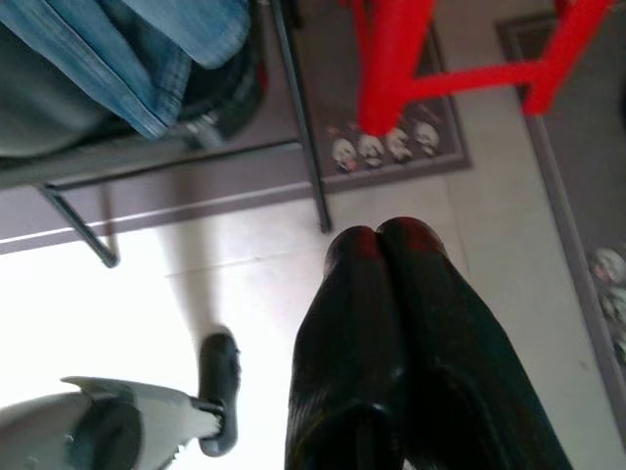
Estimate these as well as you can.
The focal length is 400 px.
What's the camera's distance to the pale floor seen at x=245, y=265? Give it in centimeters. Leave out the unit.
67.8
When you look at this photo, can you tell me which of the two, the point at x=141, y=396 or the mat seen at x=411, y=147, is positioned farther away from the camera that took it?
mat seen at x=411, y=147
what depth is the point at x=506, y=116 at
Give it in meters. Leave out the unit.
0.688
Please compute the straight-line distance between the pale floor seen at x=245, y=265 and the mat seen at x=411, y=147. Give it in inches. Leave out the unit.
14.0
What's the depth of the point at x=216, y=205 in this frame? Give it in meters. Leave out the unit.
0.703
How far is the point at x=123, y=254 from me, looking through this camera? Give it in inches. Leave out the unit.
27.6
